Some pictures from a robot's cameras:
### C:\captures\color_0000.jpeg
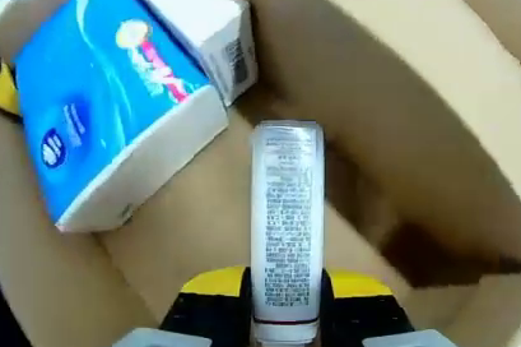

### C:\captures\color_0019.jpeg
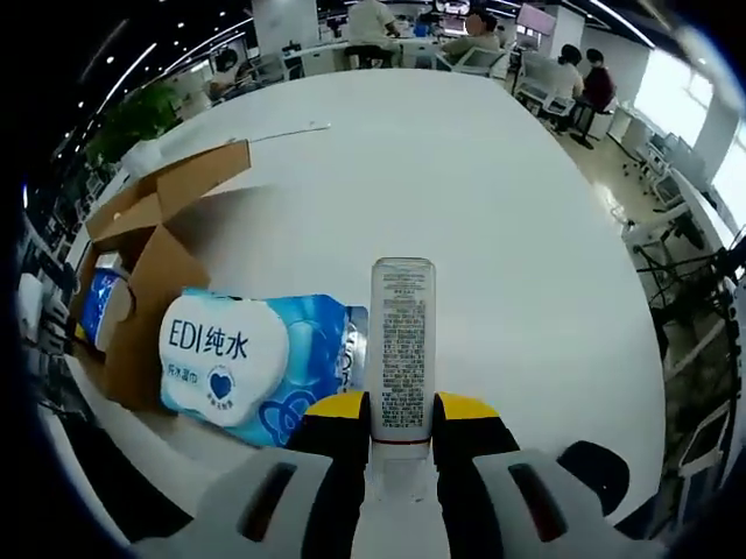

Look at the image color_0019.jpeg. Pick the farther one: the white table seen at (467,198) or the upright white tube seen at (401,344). white table
